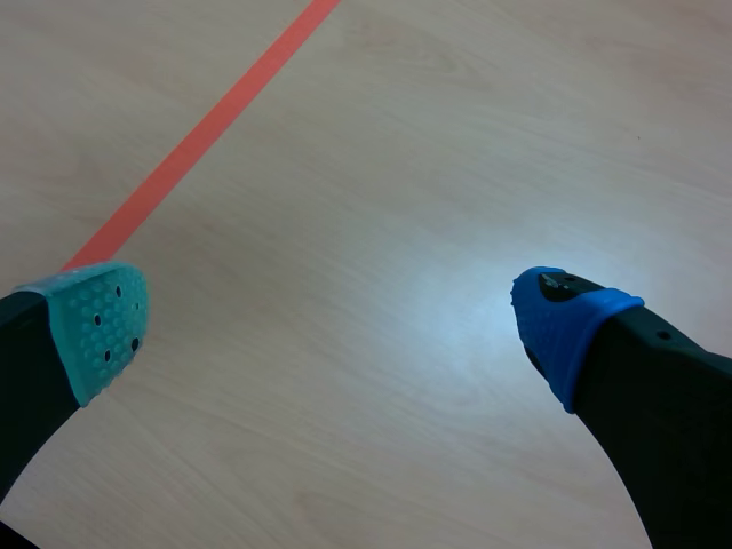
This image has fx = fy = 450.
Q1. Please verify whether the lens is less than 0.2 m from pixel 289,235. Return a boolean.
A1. false

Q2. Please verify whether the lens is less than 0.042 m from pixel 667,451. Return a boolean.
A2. false

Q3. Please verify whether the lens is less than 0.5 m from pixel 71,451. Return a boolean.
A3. true

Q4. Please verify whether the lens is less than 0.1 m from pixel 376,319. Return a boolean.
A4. false

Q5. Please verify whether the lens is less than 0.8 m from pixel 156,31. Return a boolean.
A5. true

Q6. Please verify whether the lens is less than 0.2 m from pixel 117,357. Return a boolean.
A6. true

